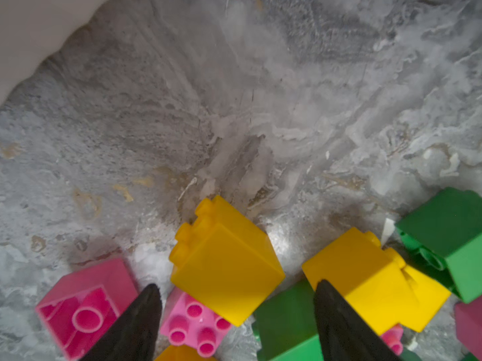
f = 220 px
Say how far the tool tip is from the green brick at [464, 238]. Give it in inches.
4.4
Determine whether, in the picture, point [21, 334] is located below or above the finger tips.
below
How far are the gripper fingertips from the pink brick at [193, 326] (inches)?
1.5
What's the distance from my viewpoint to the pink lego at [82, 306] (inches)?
4.1
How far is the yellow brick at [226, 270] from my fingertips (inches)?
0.4
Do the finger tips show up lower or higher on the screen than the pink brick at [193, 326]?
higher
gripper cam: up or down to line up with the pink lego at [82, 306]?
down
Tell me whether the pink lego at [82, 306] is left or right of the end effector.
left
